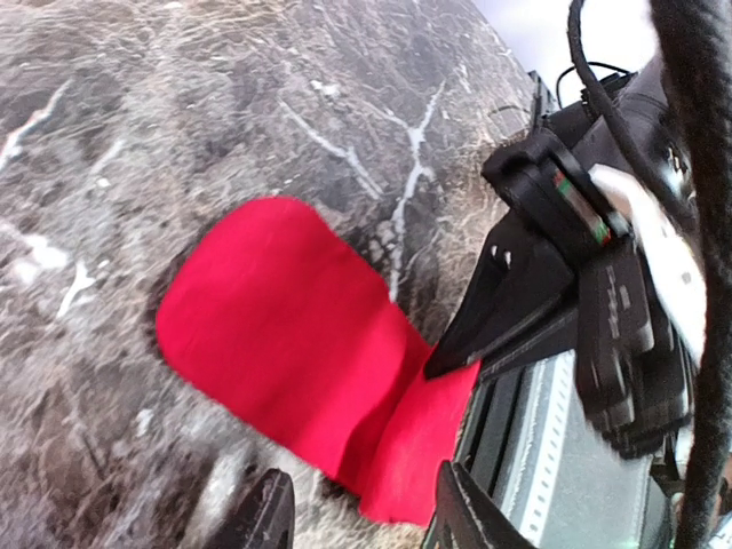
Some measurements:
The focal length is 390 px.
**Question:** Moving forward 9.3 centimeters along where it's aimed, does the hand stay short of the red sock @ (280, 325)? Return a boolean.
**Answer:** False

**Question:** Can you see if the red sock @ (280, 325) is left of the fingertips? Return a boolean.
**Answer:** True

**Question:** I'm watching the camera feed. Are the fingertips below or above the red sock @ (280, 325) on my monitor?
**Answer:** Below

